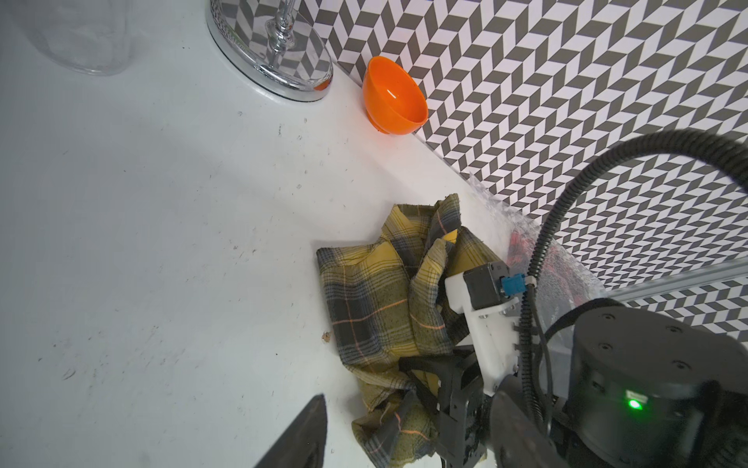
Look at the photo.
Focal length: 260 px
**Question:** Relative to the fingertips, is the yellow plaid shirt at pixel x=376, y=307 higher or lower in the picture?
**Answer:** Higher

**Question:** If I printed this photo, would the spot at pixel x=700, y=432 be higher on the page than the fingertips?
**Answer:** No

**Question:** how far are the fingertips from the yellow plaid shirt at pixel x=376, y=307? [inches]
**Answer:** Around 7.0 inches

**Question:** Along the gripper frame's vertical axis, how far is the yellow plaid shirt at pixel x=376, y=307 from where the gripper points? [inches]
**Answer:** 3.6 inches down

